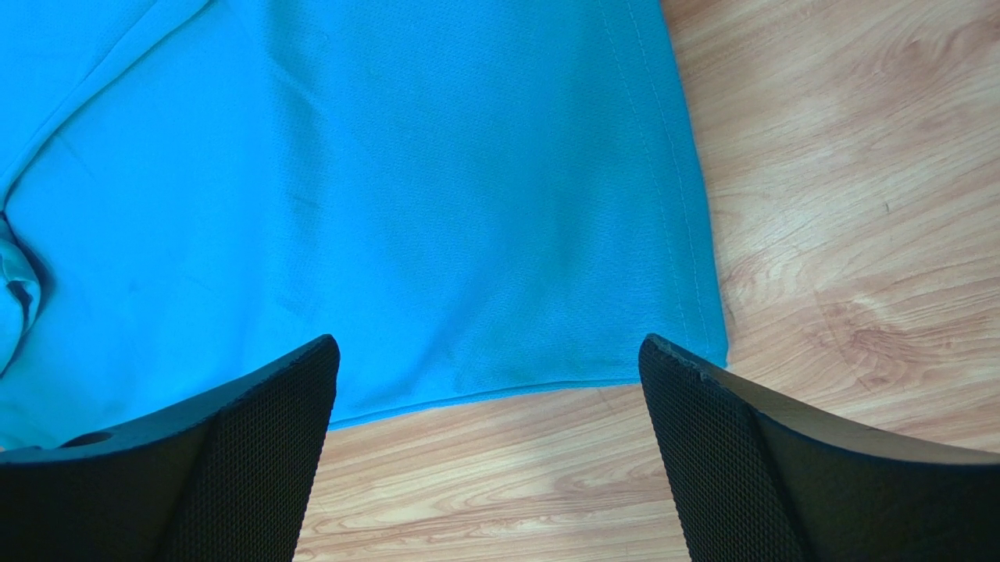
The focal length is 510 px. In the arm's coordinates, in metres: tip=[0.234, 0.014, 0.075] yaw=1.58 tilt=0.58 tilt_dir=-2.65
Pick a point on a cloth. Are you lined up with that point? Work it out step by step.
Cloth: pixel (383, 172)
Spot straight below the gripper: (538, 266)
Offset right in the picture ~ -0.067 m
Offset up in the picture ~ 0.036 m
Picture right, in the arm's axes = (cos(yaw), sin(yaw)) = (cos(1.58), sin(1.58)) = (-0.009, 1.000)
Picture up, in the arm's axes = (-sin(yaw), cos(yaw)) = (-1.000, -0.009)
Move = offset right * picture right + offset up * picture up = -0.067 * (-0.009, 1.000) + 0.036 * (-1.000, -0.009) = (-0.035, -0.067) m
Goal = tip + move = (0.234, 0.014) + (-0.035, -0.067) = (0.199, -0.053) m
Length of the move = sqrt((-0.035)**2 + (-0.067)**2) = 0.076 m
Lined up (within 0.02 m)? 0.076 >= 0.02, so no
